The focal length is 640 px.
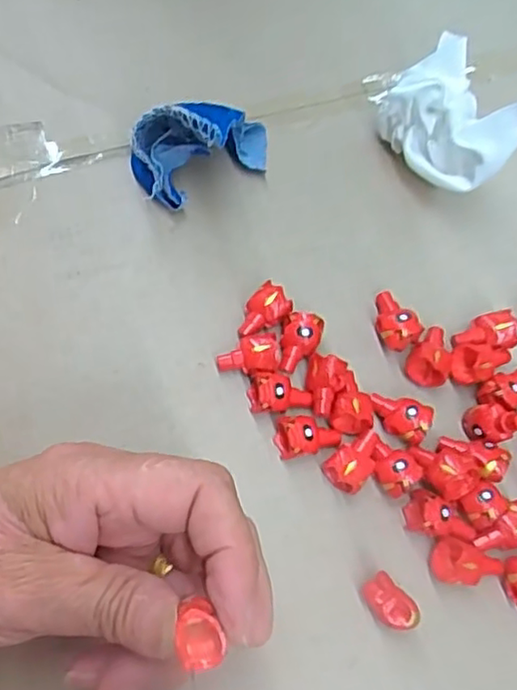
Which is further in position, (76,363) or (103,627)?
(76,363)

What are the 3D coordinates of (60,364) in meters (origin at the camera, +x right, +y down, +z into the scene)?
(-0.084, 0.008, 0.256)

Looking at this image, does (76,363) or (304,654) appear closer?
(304,654)

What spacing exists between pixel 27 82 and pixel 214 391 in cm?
17.9

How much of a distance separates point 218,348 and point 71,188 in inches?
4.10

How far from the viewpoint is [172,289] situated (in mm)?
280

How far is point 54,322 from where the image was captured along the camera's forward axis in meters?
0.262

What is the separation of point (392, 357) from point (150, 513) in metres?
0.149

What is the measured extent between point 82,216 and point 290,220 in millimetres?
95

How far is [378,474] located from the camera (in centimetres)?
26.1

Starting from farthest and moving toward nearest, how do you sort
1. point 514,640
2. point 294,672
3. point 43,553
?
point 514,640, point 294,672, point 43,553

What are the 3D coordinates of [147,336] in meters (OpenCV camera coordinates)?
(-0.049, -0.003, 0.269)

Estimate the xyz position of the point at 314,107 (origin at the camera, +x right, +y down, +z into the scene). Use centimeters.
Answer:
(2.4, -11.8, 34.1)

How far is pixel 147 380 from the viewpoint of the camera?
263 millimetres

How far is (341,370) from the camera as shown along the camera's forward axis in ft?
0.877

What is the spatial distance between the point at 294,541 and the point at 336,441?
44 millimetres

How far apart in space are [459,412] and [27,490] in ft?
0.620

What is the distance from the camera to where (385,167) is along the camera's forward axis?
329mm

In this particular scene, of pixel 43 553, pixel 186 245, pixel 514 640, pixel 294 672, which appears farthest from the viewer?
pixel 186 245

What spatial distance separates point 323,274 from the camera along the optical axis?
0.294 meters

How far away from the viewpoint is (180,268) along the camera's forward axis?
286 millimetres

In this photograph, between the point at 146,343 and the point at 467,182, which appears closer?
the point at 146,343

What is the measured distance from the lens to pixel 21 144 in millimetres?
293
